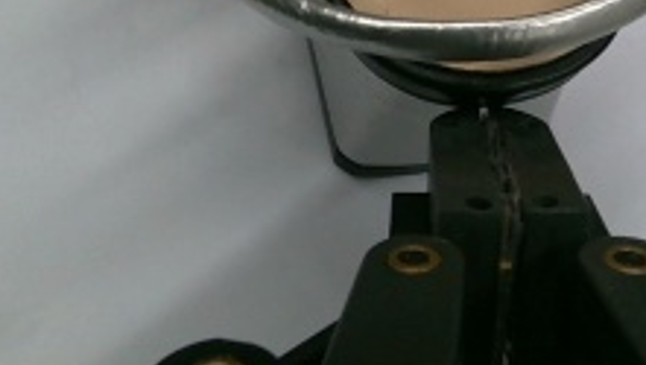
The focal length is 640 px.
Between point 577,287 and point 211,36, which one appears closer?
point 577,287

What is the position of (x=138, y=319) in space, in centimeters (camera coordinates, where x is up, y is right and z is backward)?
(-2.6, -3.5, -13.3)

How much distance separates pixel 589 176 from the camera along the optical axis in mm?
138

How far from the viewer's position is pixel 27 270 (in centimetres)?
13.7

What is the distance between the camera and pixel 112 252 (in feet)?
0.450

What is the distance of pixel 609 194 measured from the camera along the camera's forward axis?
13.7 centimetres

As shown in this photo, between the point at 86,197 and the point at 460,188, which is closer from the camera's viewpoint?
the point at 460,188

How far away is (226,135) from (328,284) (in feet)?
0.131

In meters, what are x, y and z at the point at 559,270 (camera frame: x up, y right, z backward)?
(-0.011, 0.028, -0.074)

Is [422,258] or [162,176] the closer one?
[422,258]

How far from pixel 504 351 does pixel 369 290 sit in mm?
24

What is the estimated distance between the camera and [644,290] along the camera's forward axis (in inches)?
2.47

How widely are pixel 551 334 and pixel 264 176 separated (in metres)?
0.079

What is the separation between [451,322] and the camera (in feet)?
0.198

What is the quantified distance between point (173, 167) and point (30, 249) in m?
0.031

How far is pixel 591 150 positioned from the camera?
140 mm

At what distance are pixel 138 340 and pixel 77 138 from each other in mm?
45

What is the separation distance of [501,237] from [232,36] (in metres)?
0.097

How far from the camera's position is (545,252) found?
74 millimetres

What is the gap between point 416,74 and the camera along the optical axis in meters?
0.088

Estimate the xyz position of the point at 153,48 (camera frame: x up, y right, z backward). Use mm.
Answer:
(31, -38, -152)
